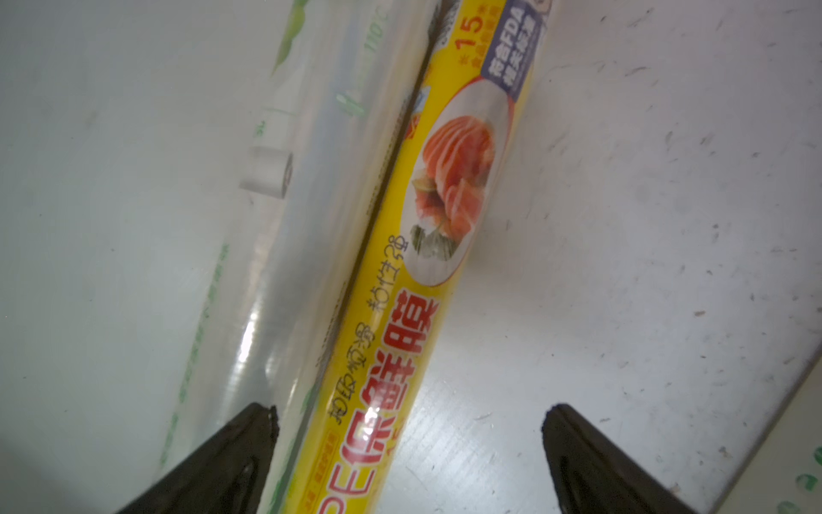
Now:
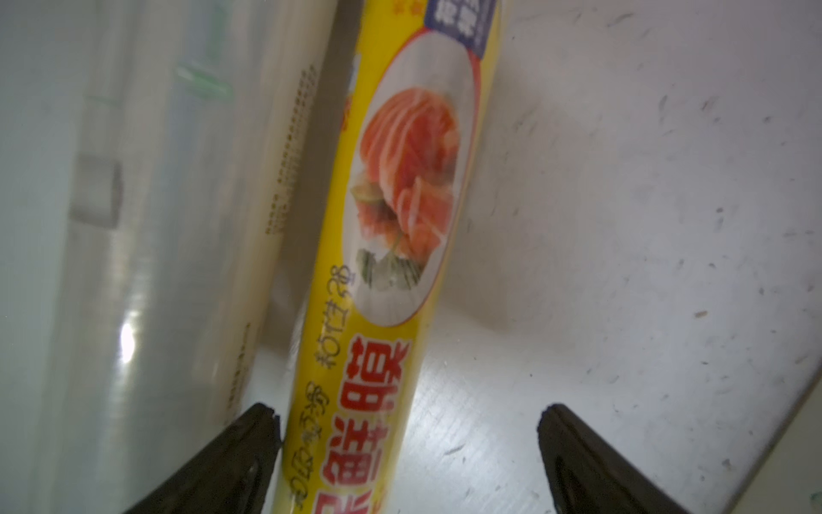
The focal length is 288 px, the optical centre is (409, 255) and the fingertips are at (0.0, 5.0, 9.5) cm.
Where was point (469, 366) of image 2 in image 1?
[499, 343]
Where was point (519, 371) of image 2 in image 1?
[542, 351]
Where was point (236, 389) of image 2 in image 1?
[328, 333]
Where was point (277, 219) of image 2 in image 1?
[372, 205]
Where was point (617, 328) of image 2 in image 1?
[627, 319]
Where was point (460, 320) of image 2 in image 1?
[491, 301]
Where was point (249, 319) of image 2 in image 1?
[345, 278]
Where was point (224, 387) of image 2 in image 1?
[323, 328]
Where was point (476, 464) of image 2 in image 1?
[501, 431]
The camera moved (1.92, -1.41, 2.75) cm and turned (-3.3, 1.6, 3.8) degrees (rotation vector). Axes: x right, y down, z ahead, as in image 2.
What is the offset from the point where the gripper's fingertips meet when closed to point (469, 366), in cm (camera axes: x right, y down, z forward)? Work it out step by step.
Match in image 1: (499, 343)
Lens distortion: small
Corrected for the turn = (499, 343) rotated by (3.3, -1.6, -3.8) degrees = (494, 319)
Parallax in y = 319 − 366 = -47 px
Pixels from centre = 319 − 255 = 64 px
Depth = (focal length × move down − pixels from centre × move ahead) ÷ parallax = (288 × (-1.41) − 64 × 2.75) ÷ (-47) = (-406.08 − 176) ÷ (-47) = -582.08 ÷ (-47) = 12.4 cm
Right of the camera ≈ 2.6 cm
Down from the camera ≈ 4.5 cm
Offset = (right, down, depth) − fingertips = (2.6, 4.5, 12.4) − (0.0, 5.0, 9.5) = (2.6, -0.5, 2.9) cm
Would the fingertips close on that exact spot? no
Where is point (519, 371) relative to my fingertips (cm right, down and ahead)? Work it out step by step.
Match in image 1: (542, 351)
Lens distortion: small
Corrected for the turn = (542, 351) rotated by (3.3, -1.6, -3.8) degrees = (536, 323)
Parallax in y = 323 − 371 = -48 px
Pixels from centre = 323 − 255 = 68 px
Depth = (focal length × move down − pixels from centre × move ahead) ÷ parallax = (288 × (-1.41) − 68 × 2.75) ÷ (-48) = (-406.08 − 187) ÷ (-48) = -593.08 ÷ (-48) = 12.4 cm
Right of the camera ≈ 4.7 cm
Down from the camera ≈ 4.7 cm
Offset = (right, down, depth) − fingertips = (4.7, 4.7, 12.4) − (0.0, 5.0, 9.5) = (4.7, -0.3, 2.9) cm
Would the fingertips close on that exact spot? no
